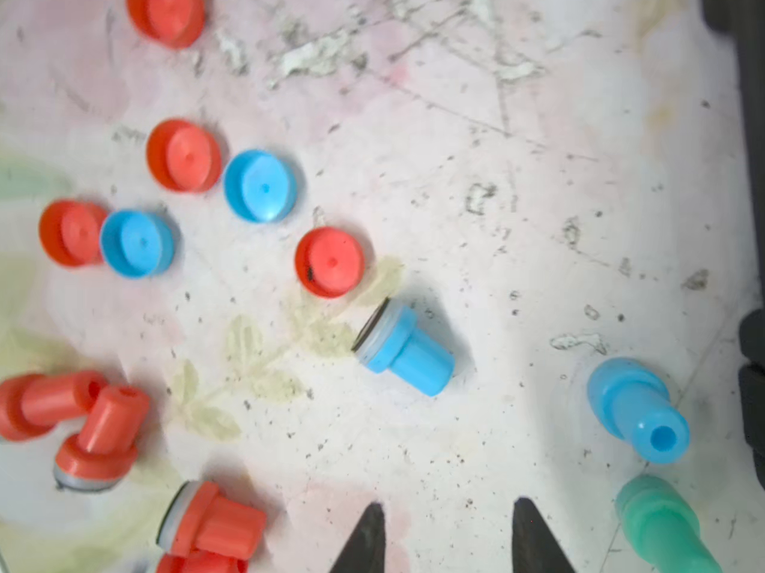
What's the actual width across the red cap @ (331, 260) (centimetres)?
A gripper closing on the red cap @ (331, 260) needs an opening of about 2.8 cm.
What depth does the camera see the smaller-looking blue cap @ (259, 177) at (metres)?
Along the camera's viewing axis, the smaller-looking blue cap @ (259, 177) is 0.160 m out.
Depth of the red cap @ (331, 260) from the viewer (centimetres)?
The red cap @ (331, 260) lies at roughly 16.2 cm from the camera.
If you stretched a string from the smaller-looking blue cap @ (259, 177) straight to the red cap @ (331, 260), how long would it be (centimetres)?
Straight-line distance, the smaller-looking blue cap @ (259, 177) to the red cap @ (331, 260): 4.2 cm.
